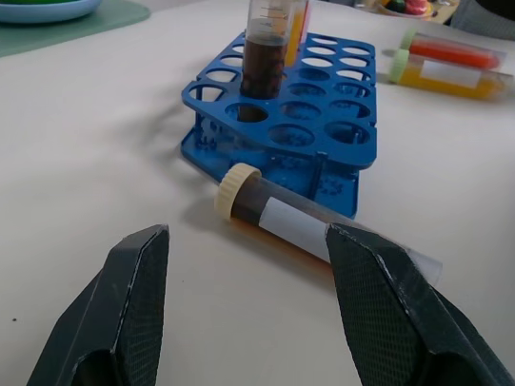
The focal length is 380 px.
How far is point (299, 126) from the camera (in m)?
0.23
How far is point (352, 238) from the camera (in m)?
0.09
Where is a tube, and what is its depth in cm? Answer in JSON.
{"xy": [250, 199], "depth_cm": 20.3}
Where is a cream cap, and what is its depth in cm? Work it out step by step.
Position in the image: (240, 172)
Endpoints: (217, 211), (250, 165)
Apparent size = √((250 - 217)² + (211 - 165)²) = 57 px
Actual size ≈ 3.2 cm
Distance = focal length × actual size / apparent size = 380 × 3.2 / 57 = 21.3 cm
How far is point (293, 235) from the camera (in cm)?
19.5
